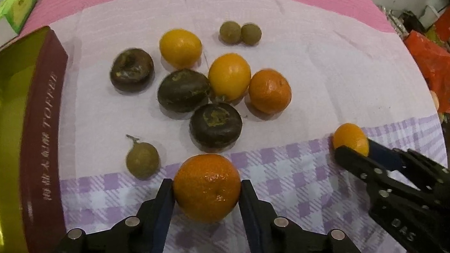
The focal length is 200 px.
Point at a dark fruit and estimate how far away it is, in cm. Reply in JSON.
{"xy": [186, 89], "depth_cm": 14.1}
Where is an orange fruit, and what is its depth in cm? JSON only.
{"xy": [207, 181], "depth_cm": 10.3}
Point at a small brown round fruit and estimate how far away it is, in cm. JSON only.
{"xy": [250, 31], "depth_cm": 18.4}
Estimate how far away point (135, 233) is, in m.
0.070
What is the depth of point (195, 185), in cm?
10.4
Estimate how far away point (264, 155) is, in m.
0.156
